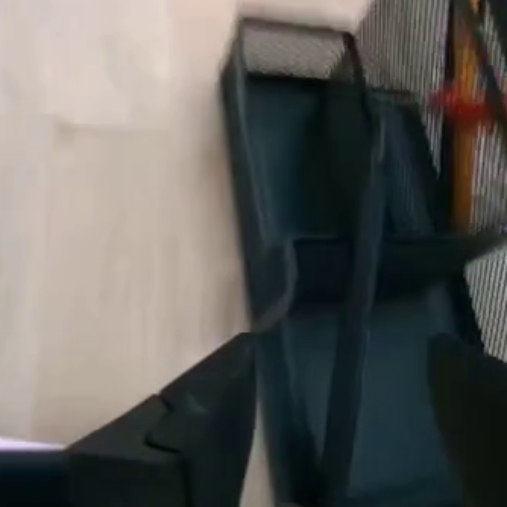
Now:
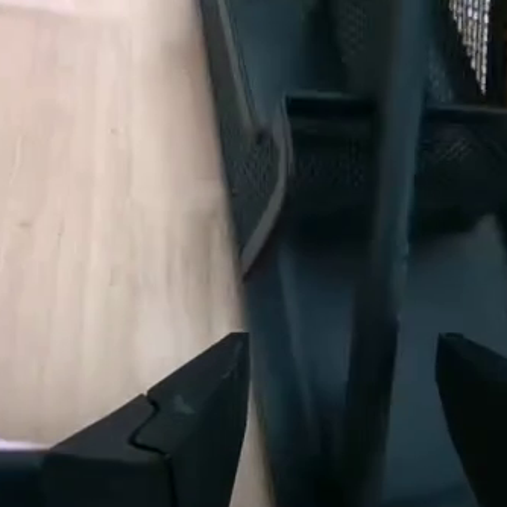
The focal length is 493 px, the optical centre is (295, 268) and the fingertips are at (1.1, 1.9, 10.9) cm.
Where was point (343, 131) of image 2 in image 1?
[331, 249]
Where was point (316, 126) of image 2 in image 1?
[314, 244]
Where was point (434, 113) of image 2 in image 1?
[393, 241]
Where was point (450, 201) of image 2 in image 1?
[409, 271]
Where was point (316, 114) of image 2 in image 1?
[313, 243]
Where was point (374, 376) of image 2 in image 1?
[348, 410]
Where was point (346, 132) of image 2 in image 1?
[333, 249]
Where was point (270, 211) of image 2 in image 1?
[280, 306]
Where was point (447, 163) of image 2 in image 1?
[408, 252]
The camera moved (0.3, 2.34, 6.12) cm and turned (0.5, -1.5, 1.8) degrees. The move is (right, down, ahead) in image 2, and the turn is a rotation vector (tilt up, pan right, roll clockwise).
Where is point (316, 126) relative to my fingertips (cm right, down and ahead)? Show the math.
Match in image 1: (314, 244)
Lens distortion: small
With the camera's turn undone = (314, 244) rotated by (-0.5, 1.5, -1.8) degrees = (326, 247)
Parallax in y = 247 − 126 = 121 px
Pixels from centre = 247 − 268 = -21 px
Depth = (focal length × move down − pixels from centre × move ahead) / parallax = (493 × 2.34 − (-21) × 6.12) / 121 = (1153.62 − (-128.52)) / 121 = 1282.14 / 121 = 10.6 cm
Right of the camera = (x − centre x) × depth / focal length = (316 − 295) × 10.6 / 493 = 0.5 cm
Down from the camera = (y − centre y) × depth / focal length = (126 − 268) × 10.6 / 493 = -3.1 cm
Offset = (right, down, depth) − fingertips = (0.5, -3.1, 10.6) − (1.1, 1.9, 10.9) = (-0.6, -5.0, -0.3) cm
Between the fingers? no
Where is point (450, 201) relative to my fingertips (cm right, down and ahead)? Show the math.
Match in image 1: (409, 271)
Lens distortion: small
With the camera's turn undone = (409, 271) rotated by (-0.5, 1.5, -1.8) degrees = (423, 272)
Parallax in y = 272 − 201 = 71 px
Pixels from centre = 272 − 268 = 4 px
Depth = (focal length × move down − pixels from centre × move ahead) / parallax = (493 × 2.34 − 4 × 6.12) / 71 = (1153.62 − 24.48) / 71 = 1129.14 / 71 = 15.9 cm
Right of the camera = (x − centre x) × depth / focal length = (450 − 295) × 15.9 / 493 = 5.0 cm
Down from the camera = (y − centre y) × depth / focal length = (201 − 268) × 15.9 / 493 = -2.2 cm
Offset = (right, down, depth) − fingertips = (5.0, -2.2, 15.9) − (1.1, 1.9, 10.9) = (3.9, -4.1, 5.0) cm
Between the fingers? no
